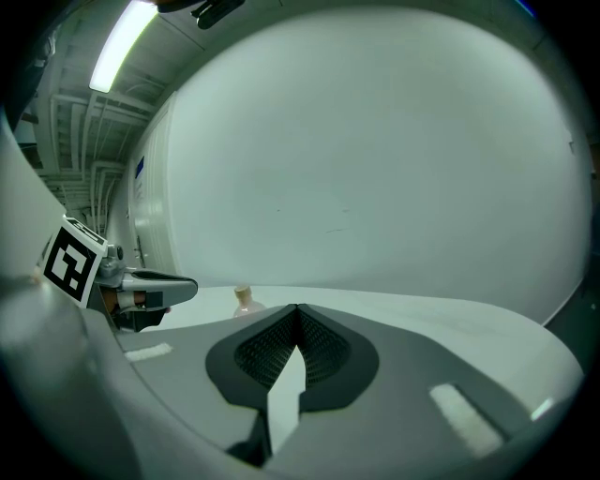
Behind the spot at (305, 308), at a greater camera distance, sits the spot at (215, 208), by 40.5 centimeters.
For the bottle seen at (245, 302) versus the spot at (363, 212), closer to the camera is the bottle seen at (245, 302).
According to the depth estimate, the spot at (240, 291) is 22.8 centimeters from the camera.
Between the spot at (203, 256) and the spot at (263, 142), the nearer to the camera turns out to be the spot at (263, 142).
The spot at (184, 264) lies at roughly 62.9 centimeters from the camera.
